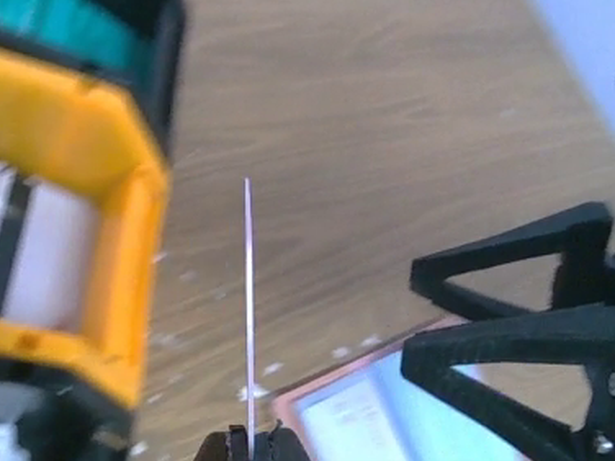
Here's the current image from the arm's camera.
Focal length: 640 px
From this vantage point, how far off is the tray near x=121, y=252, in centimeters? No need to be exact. Roughly 28cm.
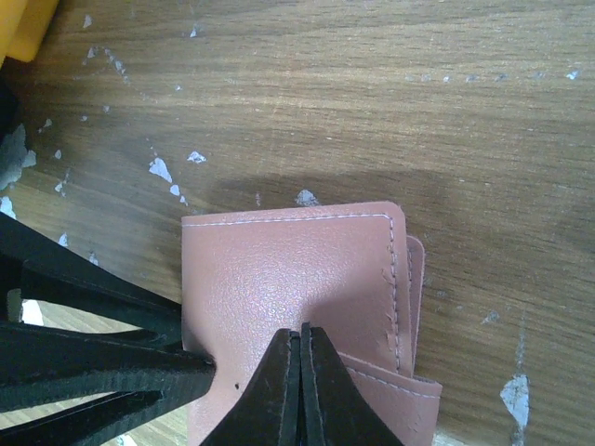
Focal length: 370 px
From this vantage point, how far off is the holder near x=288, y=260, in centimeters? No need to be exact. Roughly 10cm.
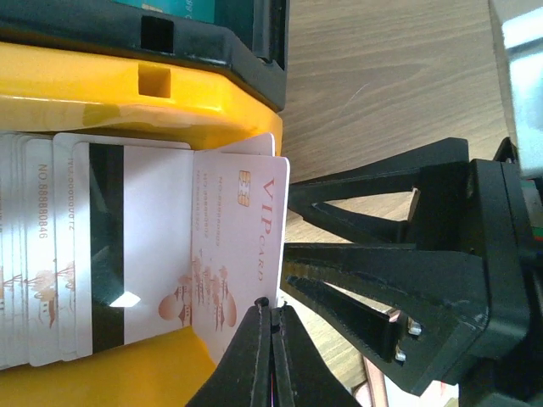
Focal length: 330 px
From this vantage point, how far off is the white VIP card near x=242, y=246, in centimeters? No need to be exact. Roughly 11cm.
